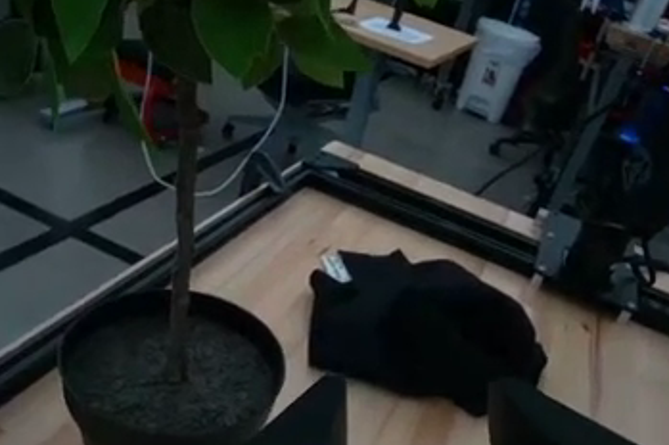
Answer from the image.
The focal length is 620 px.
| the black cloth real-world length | 217 mm |
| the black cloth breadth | 121 mm |
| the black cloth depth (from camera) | 507 mm |
